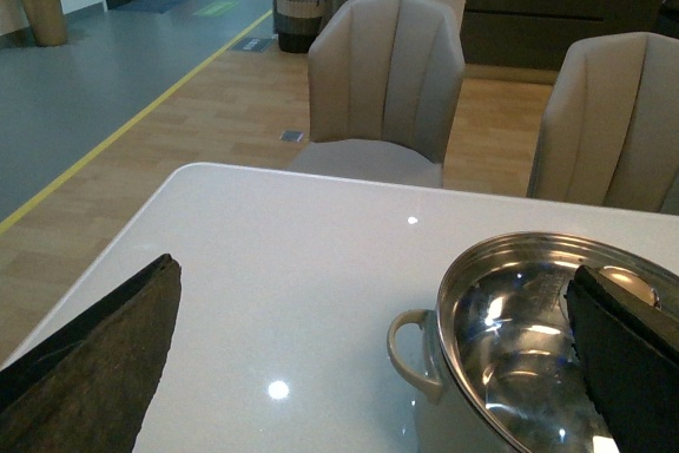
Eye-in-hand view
left/right distance from the fingertips to the pot @ (424, 354)
Use inches. Just the number. Positive means left. -2.6
fingertips to the pot @ (424, 354), forward component along the tool axis only? Use inches. Just the number. 6.7
